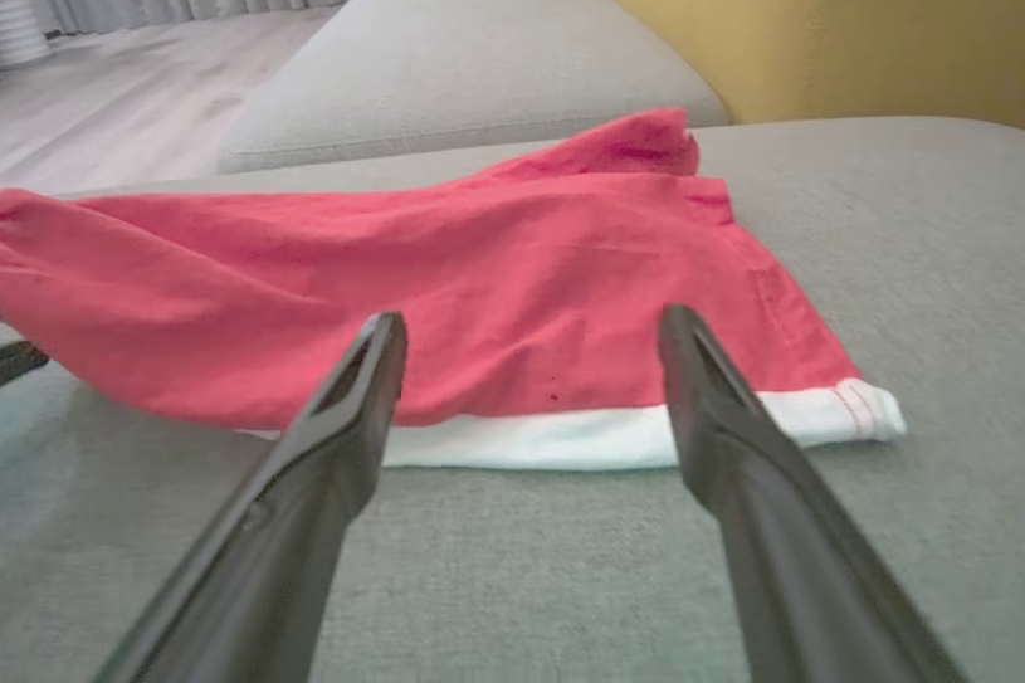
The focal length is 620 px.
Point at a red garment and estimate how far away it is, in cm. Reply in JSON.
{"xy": [195, 297], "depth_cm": 20.5}
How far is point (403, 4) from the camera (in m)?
1.072
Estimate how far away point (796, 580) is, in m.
0.062
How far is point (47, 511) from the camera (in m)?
0.205
